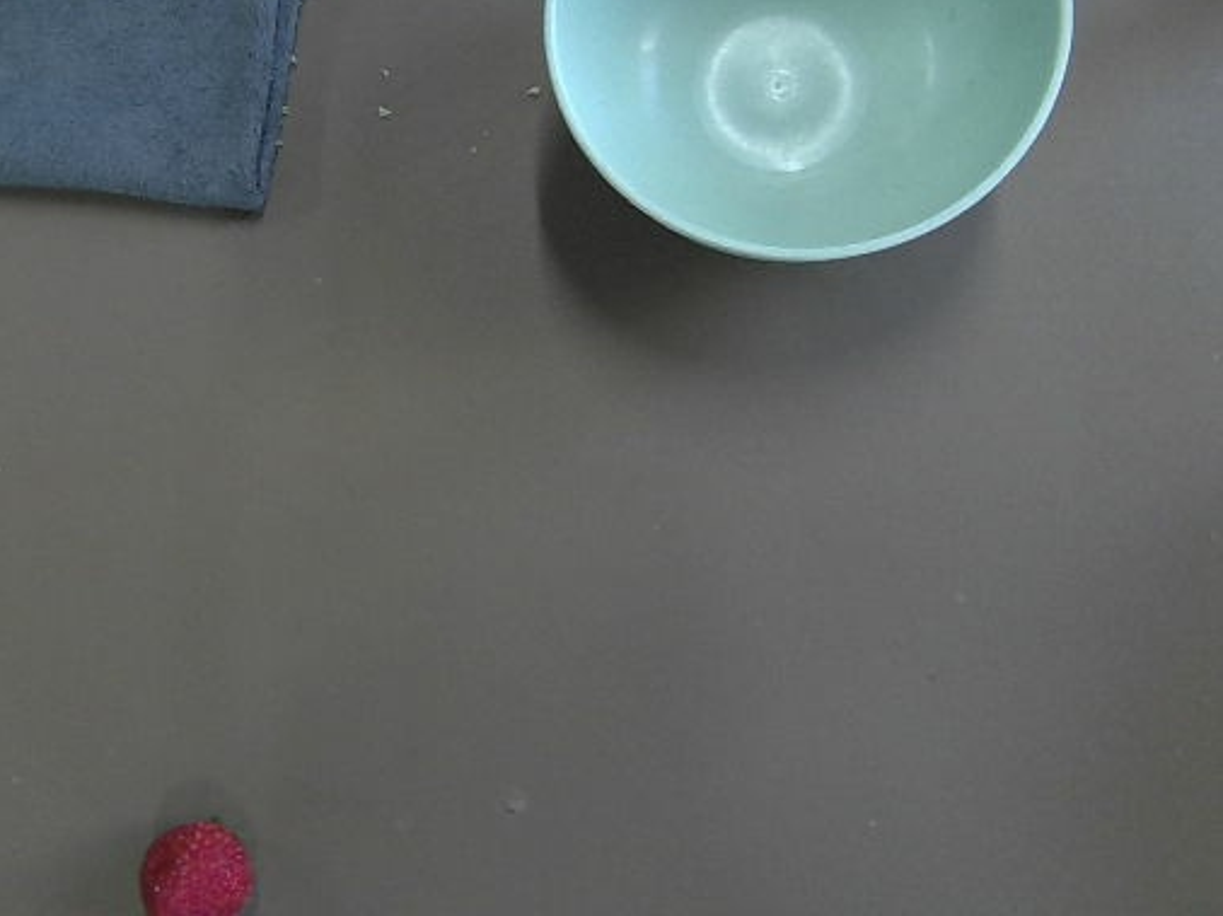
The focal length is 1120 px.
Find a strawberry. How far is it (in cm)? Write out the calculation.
Position in the image: (196, 873)
Edges: (141, 868), (250, 868)
Span in pixels = 250 - 141 = 109 px
Physical span ≈ 3.0 cm
Depth = focal length · physical span / span in pixels = 1120 · 3.0 / 109 = 30.8 cm
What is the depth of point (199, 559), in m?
0.352
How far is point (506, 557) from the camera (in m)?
0.339
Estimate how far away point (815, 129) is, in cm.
33.7
